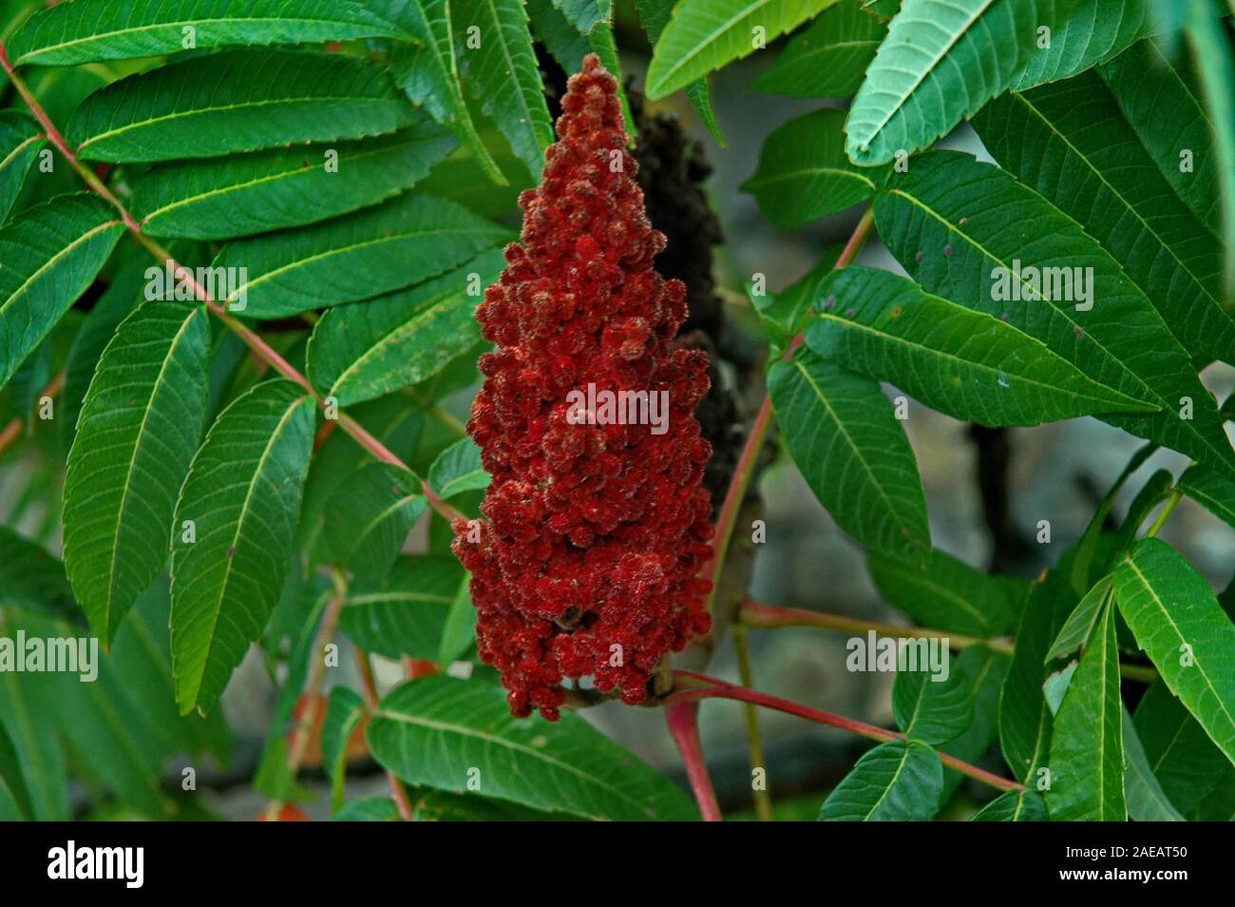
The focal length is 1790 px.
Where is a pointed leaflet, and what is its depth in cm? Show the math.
Pixel: (237, 106)
Endpoints: (65, 130), (398, 90)
Size in the image = sqrt((398 - 65)^2 + (130 - 90)^2) = 335 px
Actual size ≈ 9.0 cm
Distance from the camera = focal length * actual size / size in the image = 1790 * 9.0 / 335 = 48.1 cm
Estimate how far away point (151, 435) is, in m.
0.476
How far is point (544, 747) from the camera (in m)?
0.509
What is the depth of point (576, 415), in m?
0.419
